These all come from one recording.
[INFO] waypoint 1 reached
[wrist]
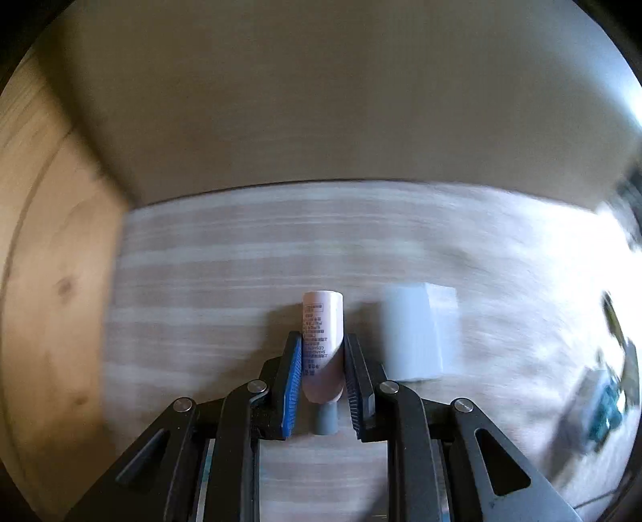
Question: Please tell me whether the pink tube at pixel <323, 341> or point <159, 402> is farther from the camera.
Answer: point <159, 402>

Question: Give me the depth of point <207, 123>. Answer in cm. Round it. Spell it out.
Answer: fifteen centimetres

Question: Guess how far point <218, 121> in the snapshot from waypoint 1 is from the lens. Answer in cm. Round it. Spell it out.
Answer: fifteen centimetres

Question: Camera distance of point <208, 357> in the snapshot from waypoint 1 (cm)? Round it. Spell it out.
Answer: eighteen centimetres

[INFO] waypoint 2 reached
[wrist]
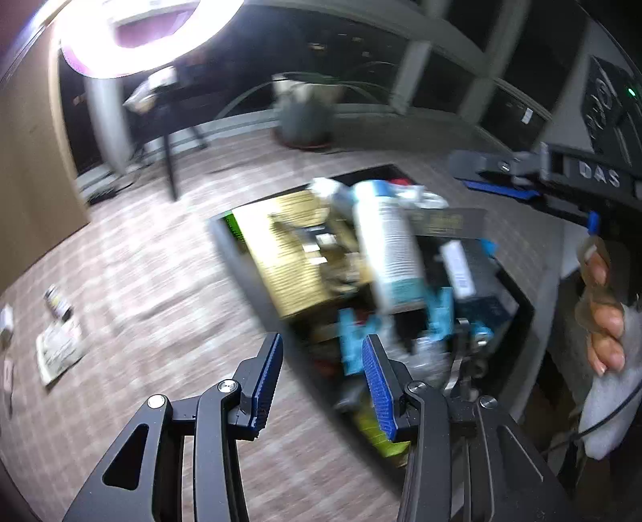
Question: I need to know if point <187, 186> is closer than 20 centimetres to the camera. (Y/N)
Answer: N

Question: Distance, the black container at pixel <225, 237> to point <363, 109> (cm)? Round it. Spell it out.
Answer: sixty-eight centimetres

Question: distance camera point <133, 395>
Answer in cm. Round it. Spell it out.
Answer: seventeen centimetres

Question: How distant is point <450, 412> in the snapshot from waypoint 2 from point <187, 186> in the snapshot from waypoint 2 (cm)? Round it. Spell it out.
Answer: forty-two centimetres

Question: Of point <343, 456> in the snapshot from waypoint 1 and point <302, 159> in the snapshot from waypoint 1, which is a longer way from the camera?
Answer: point <302, 159> in the snapshot from waypoint 1

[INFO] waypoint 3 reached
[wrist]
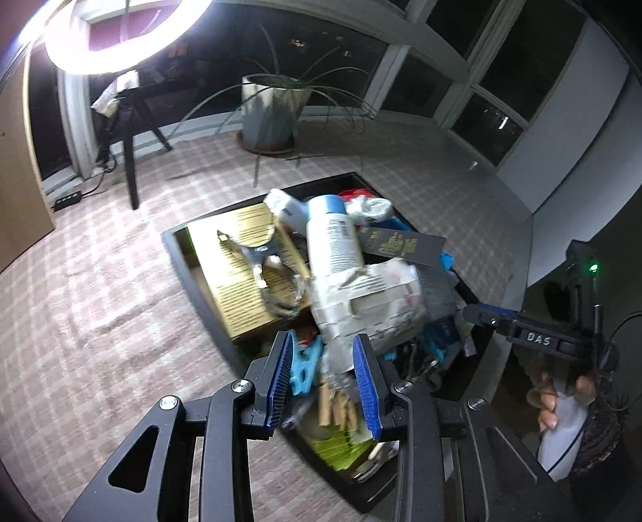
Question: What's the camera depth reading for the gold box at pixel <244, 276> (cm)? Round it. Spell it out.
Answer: twenty-one centimetres

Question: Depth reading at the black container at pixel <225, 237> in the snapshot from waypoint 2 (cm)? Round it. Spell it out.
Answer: twenty-four centimetres

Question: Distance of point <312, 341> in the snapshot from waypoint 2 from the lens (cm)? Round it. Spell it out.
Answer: twenty-one centimetres

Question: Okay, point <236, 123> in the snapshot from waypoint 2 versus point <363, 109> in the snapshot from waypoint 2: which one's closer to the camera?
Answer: point <236, 123> in the snapshot from waypoint 2

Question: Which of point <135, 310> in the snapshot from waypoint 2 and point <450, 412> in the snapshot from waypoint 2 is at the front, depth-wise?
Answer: point <450, 412> in the snapshot from waypoint 2

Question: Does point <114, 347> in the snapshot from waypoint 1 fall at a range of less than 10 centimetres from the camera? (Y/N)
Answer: N

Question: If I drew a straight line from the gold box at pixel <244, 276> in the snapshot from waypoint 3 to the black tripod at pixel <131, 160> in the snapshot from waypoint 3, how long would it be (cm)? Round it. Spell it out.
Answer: twenty-eight centimetres

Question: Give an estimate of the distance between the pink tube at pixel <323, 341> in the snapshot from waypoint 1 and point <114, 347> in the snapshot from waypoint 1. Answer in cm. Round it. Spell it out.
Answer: twenty-two centimetres

